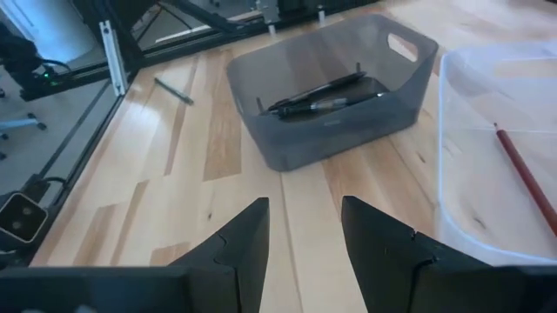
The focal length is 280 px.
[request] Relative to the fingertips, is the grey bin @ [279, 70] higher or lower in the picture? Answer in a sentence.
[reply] The grey bin @ [279, 70] is higher in the picture.
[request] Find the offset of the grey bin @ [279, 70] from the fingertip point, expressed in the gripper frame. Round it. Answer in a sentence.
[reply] The fingertips will meet the grey bin @ [279, 70] after a gripper-frame move of 0.01 metres to the left, 0.03 metres up and 0.31 metres forward.
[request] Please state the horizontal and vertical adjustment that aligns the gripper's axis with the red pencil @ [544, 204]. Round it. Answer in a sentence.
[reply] The gripper should go 0.19 metres to the right and 0.05 metres down.
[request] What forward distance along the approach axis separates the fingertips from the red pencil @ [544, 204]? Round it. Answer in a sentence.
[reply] Counting only the direction the gripper points, the red pencil @ [544, 204] is ahead of the jaw tips by 0.09 metres.
